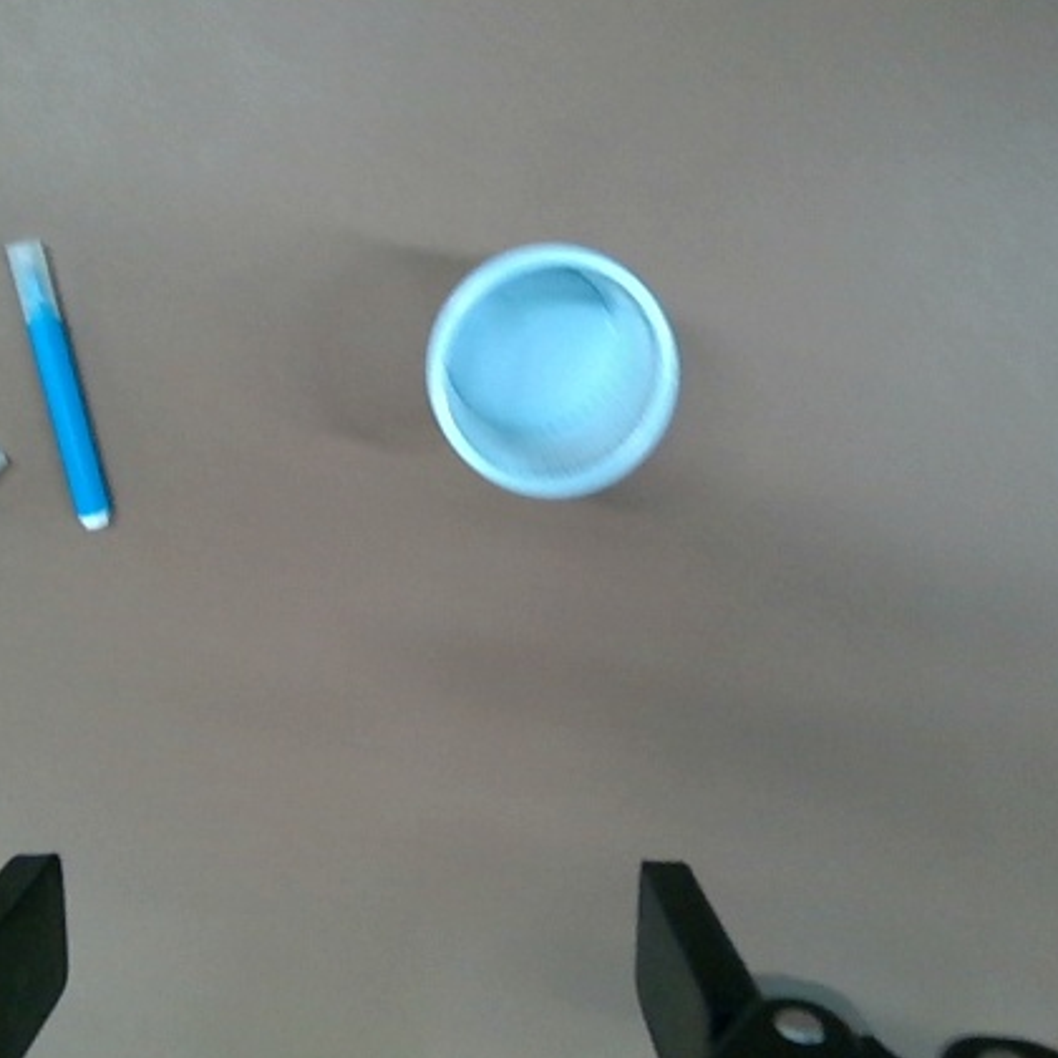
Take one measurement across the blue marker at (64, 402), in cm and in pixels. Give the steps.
True size ≈ 13.4 cm
Endpoints: (23, 243), (98, 528)
Apparent size = sqrt((98 - 23)^2 + (528 - 243)^2) = 295 px
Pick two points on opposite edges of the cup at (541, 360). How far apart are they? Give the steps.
True size ≈ 9.4 cm
Endpoints: (463, 282), (641, 460)
Apparent size = sqrt((641 - 463)^2 + (460 - 282)^2) = 252 px
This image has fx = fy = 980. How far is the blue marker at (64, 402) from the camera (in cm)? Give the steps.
Depth = focal length * true size / apparent size = 980 * 13.4 / 295 = 44.5 cm
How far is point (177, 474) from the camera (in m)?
0.47
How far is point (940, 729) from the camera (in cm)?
50.5
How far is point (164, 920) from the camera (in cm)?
54.5
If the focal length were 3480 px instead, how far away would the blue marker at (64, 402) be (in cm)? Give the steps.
Depth = focal length * true size / apparent size = 3480 * 13.4 / 295 = 158.1 cm
